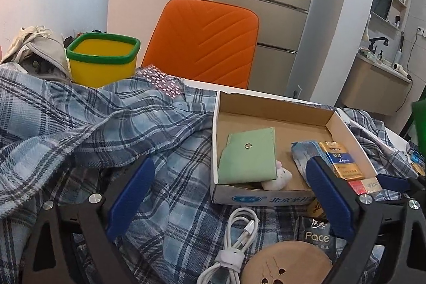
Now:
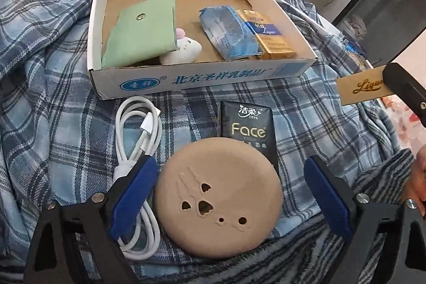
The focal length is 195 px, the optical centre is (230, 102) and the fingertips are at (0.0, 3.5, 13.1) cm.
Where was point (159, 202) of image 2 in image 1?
[244, 276]
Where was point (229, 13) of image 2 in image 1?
[314, 148]
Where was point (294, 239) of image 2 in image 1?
out of view
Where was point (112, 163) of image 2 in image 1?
[215, 247]
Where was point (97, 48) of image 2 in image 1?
[216, 166]
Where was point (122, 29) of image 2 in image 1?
[233, 153]
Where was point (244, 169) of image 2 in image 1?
[310, 260]
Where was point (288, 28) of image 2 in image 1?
[359, 156]
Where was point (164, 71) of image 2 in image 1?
[266, 194]
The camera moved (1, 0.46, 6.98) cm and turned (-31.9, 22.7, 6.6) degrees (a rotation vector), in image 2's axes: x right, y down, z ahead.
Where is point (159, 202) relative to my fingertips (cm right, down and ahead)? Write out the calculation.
In image 1: (244, 276)
Lens distortion: too large to triangulate
Depth by eye ≈ 10.0 cm
Right of the camera ≈ -4.3 cm
Down from the camera ≈ 6.0 cm
Offset = (right, down, depth) − fingertips = (-4.3, 6.0, 10.0) − (0.0, 3.5, 13.1) = (-4.3, 2.5, -3.1) cm
Would the fingertips close on that exact spot? maybe
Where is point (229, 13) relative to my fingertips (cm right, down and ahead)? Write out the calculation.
In image 1: (314, 148)
Lens distortion: too large to triangulate
Depth by eye ≈ 19.8 cm
Right of the camera ≈ -0.2 cm
Down from the camera ≈ -9.8 cm
Offset = (right, down, depth) − fingertips = (-0.2, -9.8, 19.8) − (0.0, 3.5, 13.1) = (-0.2, -13.3, 6.7) cm
Would the fingertips close on that exact spot? no
